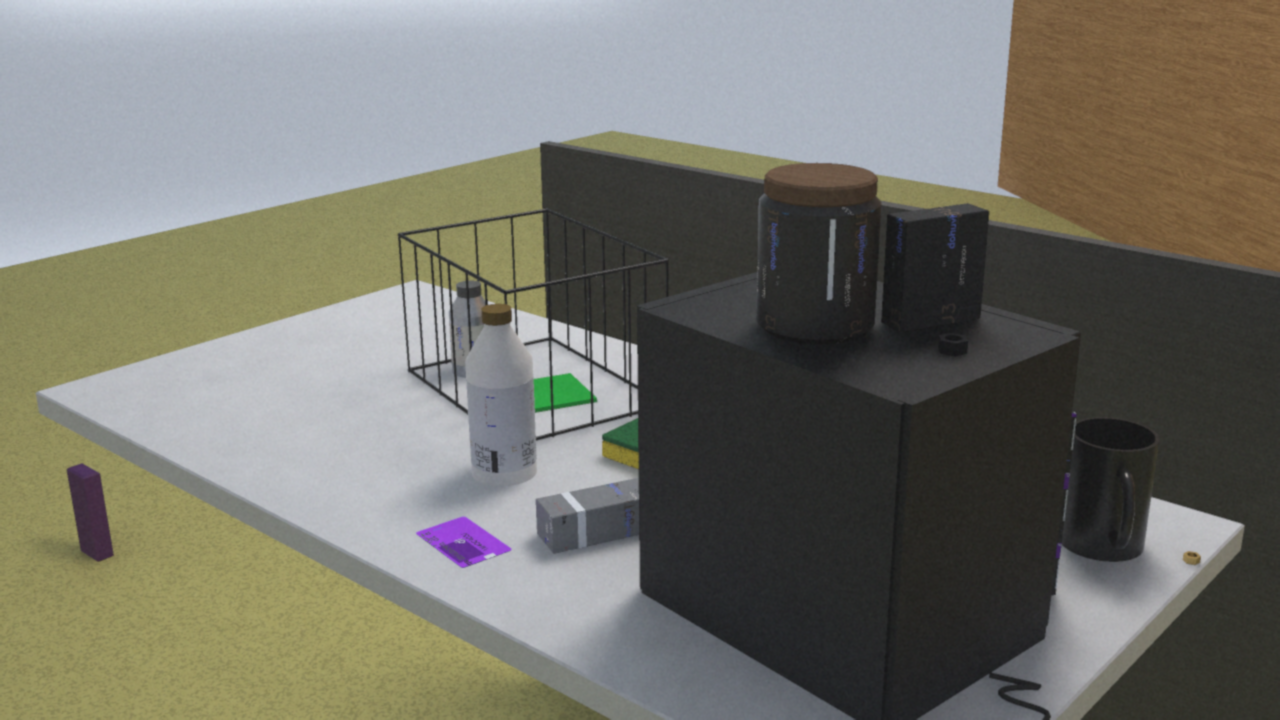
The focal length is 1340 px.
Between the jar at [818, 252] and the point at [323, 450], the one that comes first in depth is the jar at [818, 252].
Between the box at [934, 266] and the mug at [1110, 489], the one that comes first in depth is the box.
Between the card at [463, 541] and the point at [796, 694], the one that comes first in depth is the point at [796, 694].
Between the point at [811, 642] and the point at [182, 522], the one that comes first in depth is the point at [811, 642].
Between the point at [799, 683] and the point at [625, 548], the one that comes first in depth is the point at [799, 683].
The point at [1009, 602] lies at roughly 103.4 centimeters from the camera.
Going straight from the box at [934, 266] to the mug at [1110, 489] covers 32.0 centimeters.
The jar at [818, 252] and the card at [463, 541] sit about 47.9 centimeters from each other.
